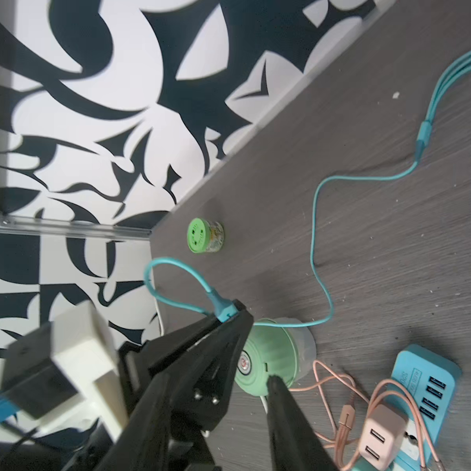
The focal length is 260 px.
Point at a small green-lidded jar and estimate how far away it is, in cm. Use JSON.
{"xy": [204, 231], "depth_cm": 52.1}
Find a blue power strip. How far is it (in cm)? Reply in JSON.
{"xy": [427, 373], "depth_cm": 25.9}
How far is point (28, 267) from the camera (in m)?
0.68
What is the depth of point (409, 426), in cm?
26.4
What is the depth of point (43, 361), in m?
0.12
